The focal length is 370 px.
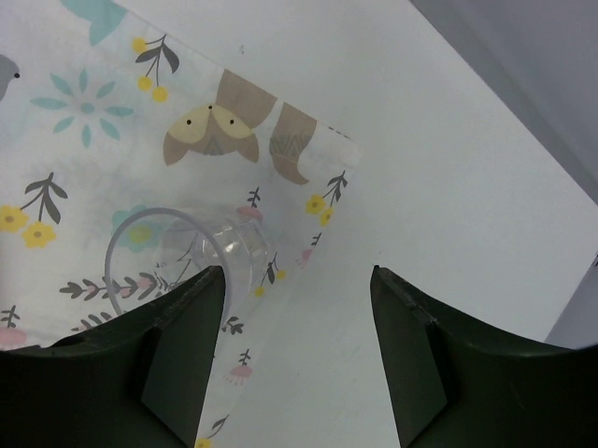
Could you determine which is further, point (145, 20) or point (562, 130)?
point (562, 130)

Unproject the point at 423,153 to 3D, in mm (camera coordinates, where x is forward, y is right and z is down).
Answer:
(276, 96, -52)

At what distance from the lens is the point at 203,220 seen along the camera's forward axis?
0.738 feet

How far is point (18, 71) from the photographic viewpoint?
0.563 ft

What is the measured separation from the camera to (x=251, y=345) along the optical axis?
26.3 centimetres

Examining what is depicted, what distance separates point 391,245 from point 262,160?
12.5 centimetres

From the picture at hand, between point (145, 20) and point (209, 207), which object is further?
point (209, 207)

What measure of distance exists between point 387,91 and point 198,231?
0.513 feet

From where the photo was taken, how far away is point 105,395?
0.060 metres

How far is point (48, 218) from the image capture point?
193 millimetres

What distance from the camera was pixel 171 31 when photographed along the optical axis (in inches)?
7.54

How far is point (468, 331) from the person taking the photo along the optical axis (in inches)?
3.09

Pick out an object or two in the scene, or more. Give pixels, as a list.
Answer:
- clear glass (188, 253)

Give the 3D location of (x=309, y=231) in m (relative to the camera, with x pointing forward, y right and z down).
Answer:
(0.256, 0.010, 0.006)

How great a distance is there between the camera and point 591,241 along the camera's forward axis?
0.397 meters

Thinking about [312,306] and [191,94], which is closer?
[191,94]

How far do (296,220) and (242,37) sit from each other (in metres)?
0.116

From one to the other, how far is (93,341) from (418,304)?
0.078m
